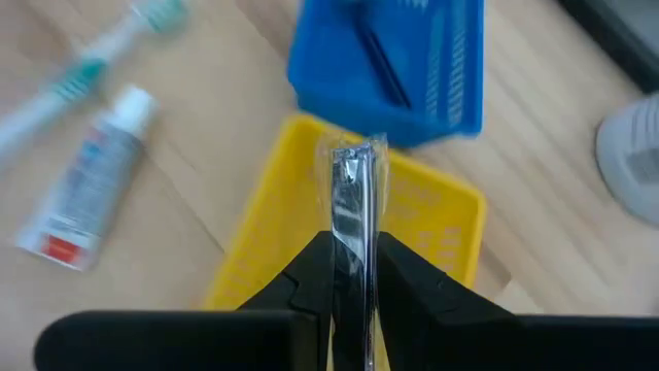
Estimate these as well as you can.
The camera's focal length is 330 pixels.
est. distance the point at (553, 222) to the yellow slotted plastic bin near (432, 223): 5 inches
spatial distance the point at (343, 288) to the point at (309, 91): 4 inches
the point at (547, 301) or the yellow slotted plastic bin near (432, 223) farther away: the point at (547, 301)
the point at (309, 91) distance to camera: 7 inches
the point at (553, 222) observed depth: 10 inches
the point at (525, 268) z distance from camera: 9 inches
